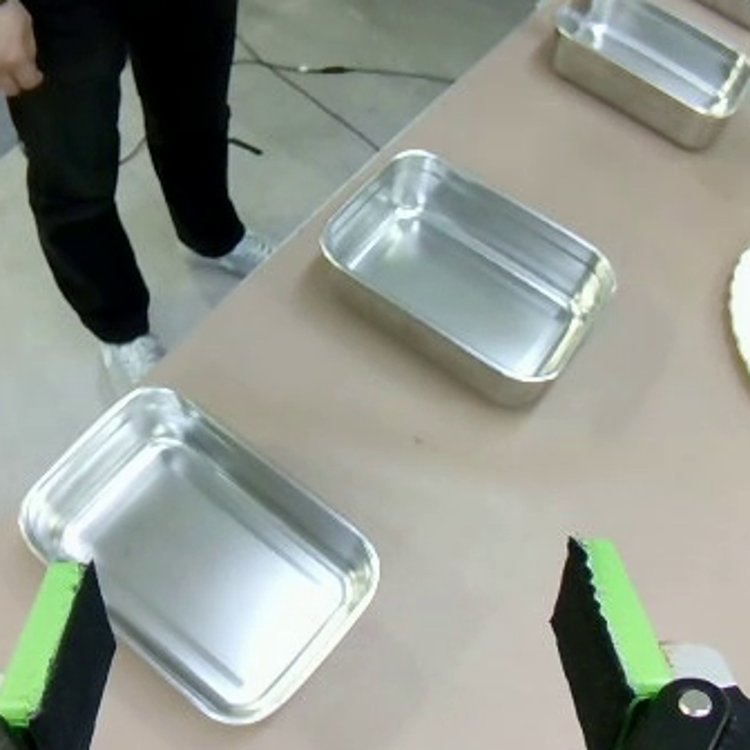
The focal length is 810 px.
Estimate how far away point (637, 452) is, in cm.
51.3
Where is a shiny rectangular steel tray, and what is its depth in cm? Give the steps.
Pixel: (235, 581)
Endpoints: (78, 439), (322, 659)
Span in the image = sqrt((322 - 78)^2 + (659 - 439)^2) = 329 px
Physical span ≈ 18.8 cm
Depth = focal length * physical span / span in the image = 810 * 18.8 / 329 = 46.3 cm
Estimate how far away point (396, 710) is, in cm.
43.7
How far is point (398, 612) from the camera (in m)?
0.466
